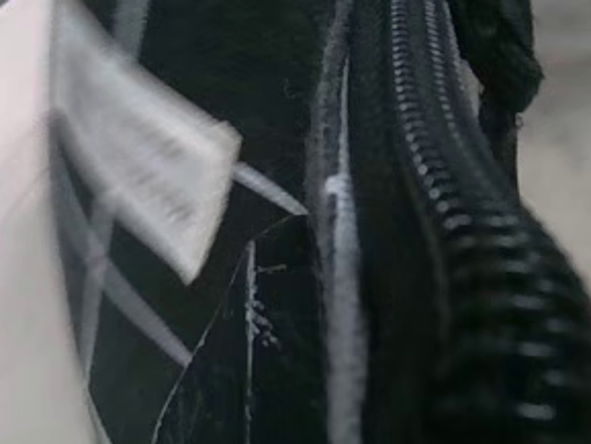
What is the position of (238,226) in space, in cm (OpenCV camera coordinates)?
(-0.8, 0.0, 11.2)

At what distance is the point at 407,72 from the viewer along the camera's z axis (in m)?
0.076

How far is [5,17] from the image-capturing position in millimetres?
348

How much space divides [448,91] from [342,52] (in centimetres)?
1.8

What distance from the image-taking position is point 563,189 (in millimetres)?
187

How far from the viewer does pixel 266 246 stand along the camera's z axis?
75 mm

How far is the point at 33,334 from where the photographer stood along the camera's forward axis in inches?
7.98

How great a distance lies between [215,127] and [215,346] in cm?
5.0

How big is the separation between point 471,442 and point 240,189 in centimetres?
6.0

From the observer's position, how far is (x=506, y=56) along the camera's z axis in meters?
0.095

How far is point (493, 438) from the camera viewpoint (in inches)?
2.25

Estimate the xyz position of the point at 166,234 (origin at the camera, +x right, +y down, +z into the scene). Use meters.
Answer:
(-0.022, 0.002, 0.134)

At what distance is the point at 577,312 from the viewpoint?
62 mm

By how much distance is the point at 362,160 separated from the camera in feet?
0.233

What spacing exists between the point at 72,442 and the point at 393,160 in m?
0.132

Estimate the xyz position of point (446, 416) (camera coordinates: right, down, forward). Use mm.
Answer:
(11, 14, 59)

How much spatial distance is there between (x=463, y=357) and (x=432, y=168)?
0.051ft
